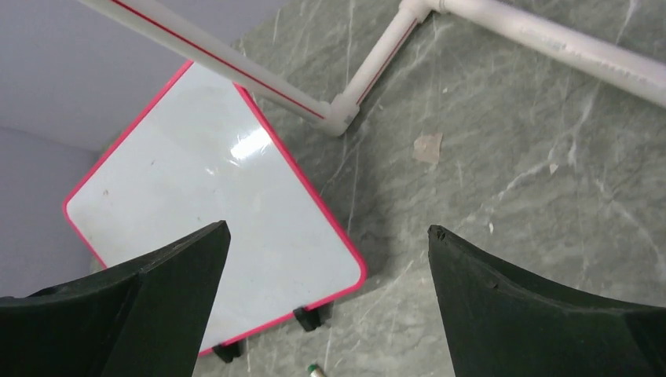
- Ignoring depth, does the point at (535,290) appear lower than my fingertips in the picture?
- yes
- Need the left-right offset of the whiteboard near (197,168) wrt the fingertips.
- left 14.6cm
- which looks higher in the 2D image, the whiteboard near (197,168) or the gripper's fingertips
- the whiteboard near (197,168)
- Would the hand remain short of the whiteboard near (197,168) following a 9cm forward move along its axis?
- yes
